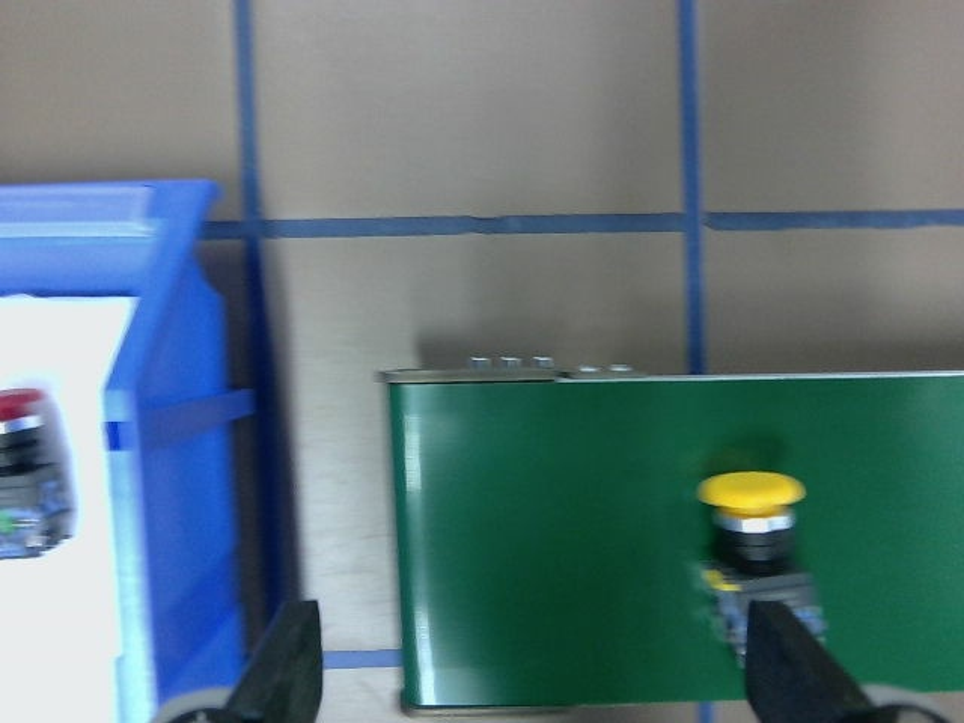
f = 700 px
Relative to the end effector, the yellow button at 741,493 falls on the right.
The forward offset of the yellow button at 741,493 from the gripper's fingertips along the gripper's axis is 0.151 m.
